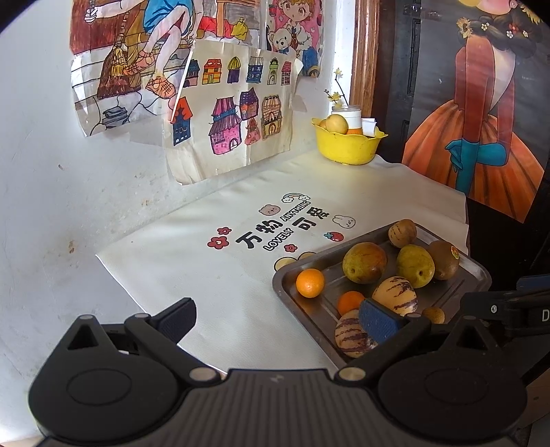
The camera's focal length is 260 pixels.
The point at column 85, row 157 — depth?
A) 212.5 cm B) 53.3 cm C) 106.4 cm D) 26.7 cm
D
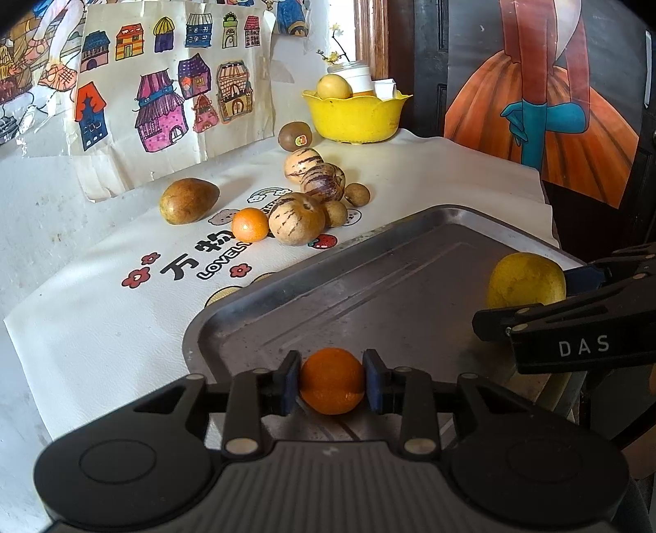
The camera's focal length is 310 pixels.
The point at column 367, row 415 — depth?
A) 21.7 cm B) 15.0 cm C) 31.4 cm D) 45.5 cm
B
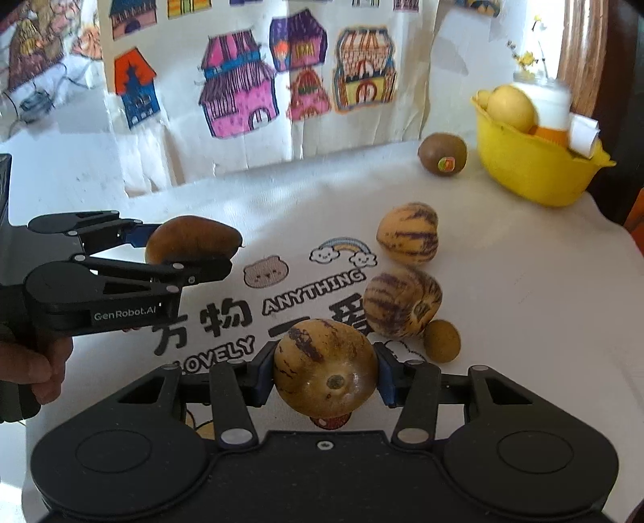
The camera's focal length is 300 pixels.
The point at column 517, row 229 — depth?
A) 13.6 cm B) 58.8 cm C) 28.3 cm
C
